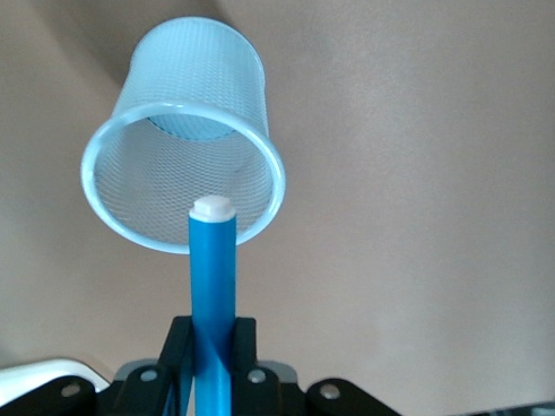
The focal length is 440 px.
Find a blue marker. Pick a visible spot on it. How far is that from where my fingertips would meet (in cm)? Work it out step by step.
Where the fingertips would meet: pixel (217, 345), depth ≈ 16.4 cm
Blue marker: pixel (211, 221), depth ≈ 12.7 cm
Forward = object depth - fingertip depth = 12.7 - 16.4 = -3.7 cm
Right of the fingertips ≈ 0.1 cm
Down from the fingertips ≈ -5.0 cm
Distance = sqrt(forward^2 + right^2 + down^2) = sqrt((-3.7)^2 + 0.1^2 + (-5.0)^2) = 6.2 cm
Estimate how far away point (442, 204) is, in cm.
33.6
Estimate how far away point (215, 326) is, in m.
0.14
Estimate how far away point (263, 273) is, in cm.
38.9
